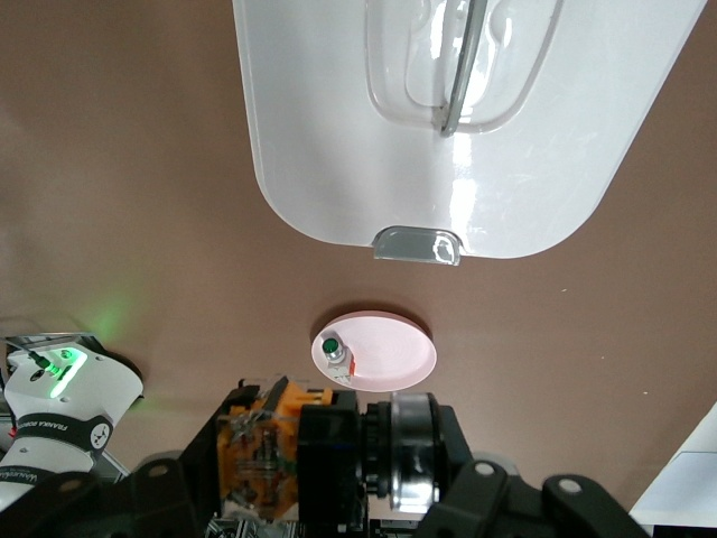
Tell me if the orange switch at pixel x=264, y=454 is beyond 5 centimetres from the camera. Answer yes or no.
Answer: yes
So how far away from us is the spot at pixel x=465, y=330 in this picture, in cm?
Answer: 61.5 centimetres
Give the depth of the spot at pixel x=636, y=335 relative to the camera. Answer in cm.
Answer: 60.1 centimetres
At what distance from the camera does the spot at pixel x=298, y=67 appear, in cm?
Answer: 24.2 centimetres
